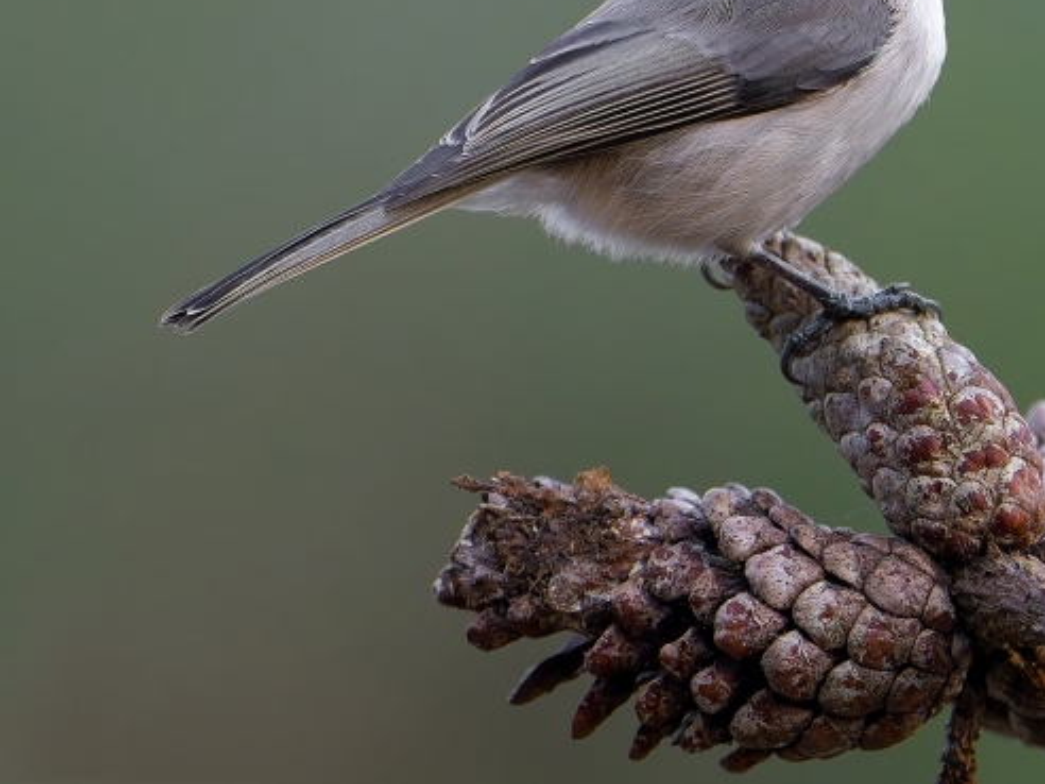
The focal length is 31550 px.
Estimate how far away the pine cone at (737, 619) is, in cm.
330.3
